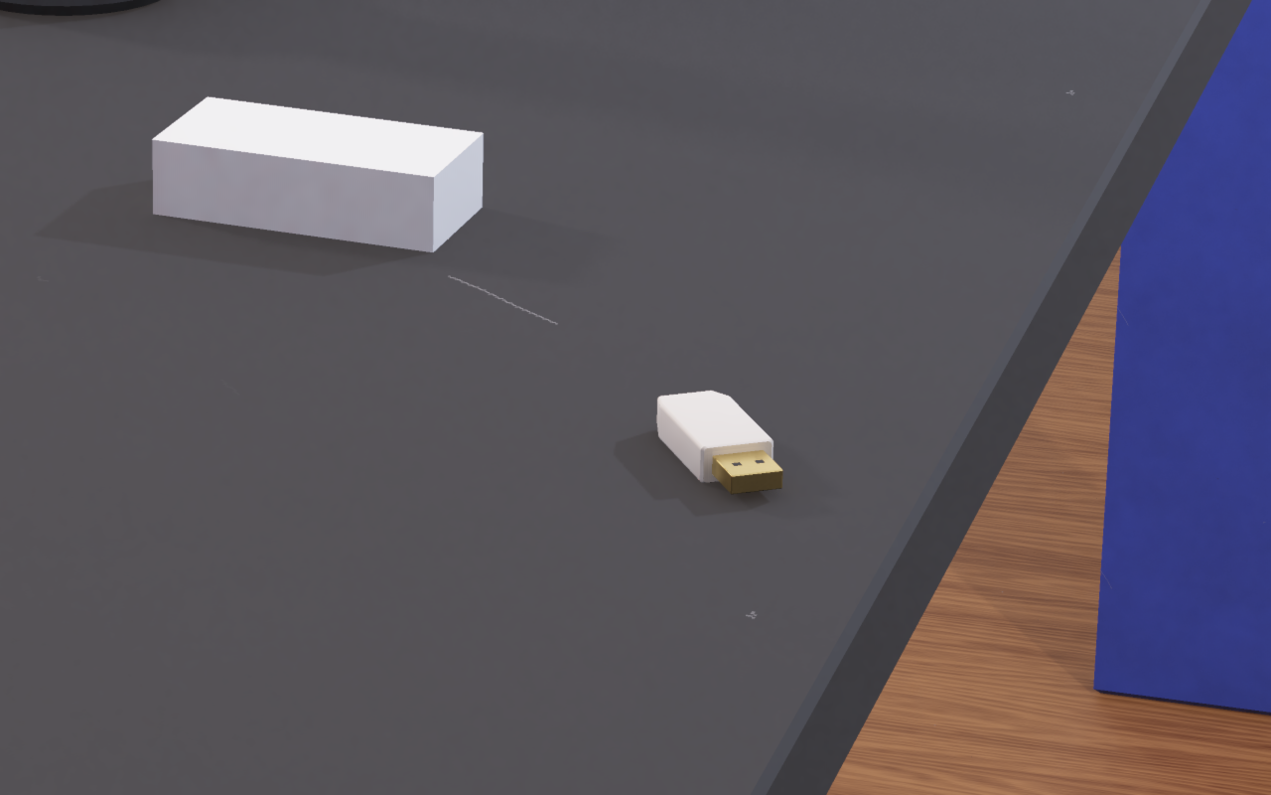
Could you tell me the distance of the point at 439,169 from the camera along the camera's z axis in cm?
128.1

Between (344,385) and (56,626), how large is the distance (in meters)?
0.146

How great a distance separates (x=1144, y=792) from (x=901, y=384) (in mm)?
1942

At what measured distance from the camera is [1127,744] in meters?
3.183

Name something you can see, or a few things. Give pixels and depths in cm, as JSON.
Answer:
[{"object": "USB stick", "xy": [718, 441], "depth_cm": 115.1}]

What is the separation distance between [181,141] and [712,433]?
20.2 centimetres

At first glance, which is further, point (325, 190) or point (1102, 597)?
point (1102, 597)

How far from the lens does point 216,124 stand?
1308 mm

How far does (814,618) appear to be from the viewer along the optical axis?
1086 millimetres

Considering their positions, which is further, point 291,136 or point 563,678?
point 291,136

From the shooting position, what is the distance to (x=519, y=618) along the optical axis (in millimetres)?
1082

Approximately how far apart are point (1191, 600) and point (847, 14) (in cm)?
177.7

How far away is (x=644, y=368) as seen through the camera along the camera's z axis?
121.5cm

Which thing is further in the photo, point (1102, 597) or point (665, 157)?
point (1102, 597)

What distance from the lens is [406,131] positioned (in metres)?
1.306

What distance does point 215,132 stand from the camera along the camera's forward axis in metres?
1.302

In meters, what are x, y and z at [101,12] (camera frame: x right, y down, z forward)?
(-0.147, -0.106, 1.452)

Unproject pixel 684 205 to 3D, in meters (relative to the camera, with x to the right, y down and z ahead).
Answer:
(0.012, -0.048, 1.319)
